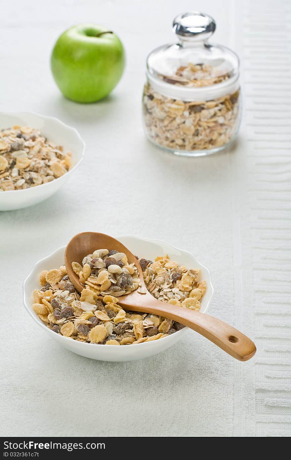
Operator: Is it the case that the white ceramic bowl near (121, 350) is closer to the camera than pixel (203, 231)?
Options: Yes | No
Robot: Yes
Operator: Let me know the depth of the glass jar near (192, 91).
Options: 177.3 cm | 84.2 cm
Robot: 84.2 cm
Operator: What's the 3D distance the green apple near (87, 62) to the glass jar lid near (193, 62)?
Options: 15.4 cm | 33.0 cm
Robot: 15.4 cm
